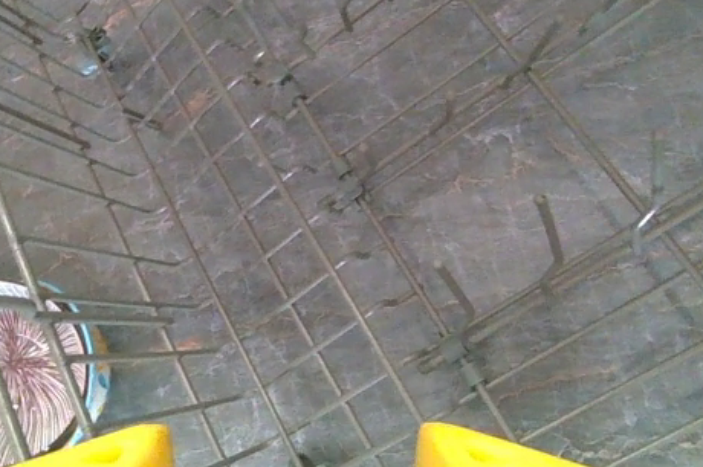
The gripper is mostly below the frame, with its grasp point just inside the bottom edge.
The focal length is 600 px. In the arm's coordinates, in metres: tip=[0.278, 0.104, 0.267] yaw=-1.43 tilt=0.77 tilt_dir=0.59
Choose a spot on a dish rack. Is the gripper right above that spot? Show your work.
Dish rack: at (385, 151)
Going straight down, the gripper lands at: (477, 388)
Gap right in the picture: about -0.045 m
Gap up in the picture: about 0.139 m
Picture right, in the arm's axes = (cos(yaw), sin(yaw)) = (cos(-1.43), sin(-1.43)) = (0.140, -0.990)
Picture up, in the arm's axes = (-sin(yaw), cos(yaw)) = (0.990, 0.140)
Move = gap right * picture right + gap up * picture up = -0.045 * (0.140, -0.990) + 0.139 * (0.990, 0.140) = (0.131, 0.064) m
Goal = tip + move = (0.278, 0.104) + (0.131, 0.064) = (0.409, 0.168) m
Distance to move = sqrt(0.131^2 + 0.064^2) = 0.146 m
Lined up (within 0.02 m)? 0.146 >= 0.02, so no
